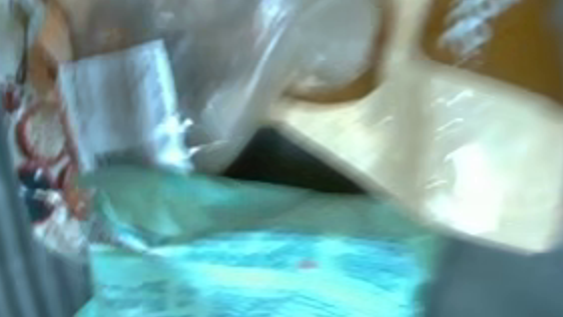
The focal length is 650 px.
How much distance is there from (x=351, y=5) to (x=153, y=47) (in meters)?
0.066

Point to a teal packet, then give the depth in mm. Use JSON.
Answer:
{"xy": [253, 275], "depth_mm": 226}

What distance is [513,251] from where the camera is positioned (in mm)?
245

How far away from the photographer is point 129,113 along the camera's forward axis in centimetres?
21.7

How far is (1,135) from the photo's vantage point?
0.252 m

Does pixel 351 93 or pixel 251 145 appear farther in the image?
pixel 251 145

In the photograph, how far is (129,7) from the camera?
21.3cm

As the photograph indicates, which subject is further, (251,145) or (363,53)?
(251,145)

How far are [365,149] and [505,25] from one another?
0.061 metres

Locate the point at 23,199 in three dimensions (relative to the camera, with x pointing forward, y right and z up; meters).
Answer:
(0.253, -0.101, -0.016)

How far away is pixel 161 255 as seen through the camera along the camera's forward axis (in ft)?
0.736

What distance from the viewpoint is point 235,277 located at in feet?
0.743

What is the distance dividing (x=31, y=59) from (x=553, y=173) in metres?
0.179

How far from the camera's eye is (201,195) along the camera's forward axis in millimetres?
220

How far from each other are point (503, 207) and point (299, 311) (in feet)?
0.259

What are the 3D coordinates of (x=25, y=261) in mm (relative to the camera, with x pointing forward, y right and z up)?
(255, -101, -41)

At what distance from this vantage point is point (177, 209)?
21.9 centimetres
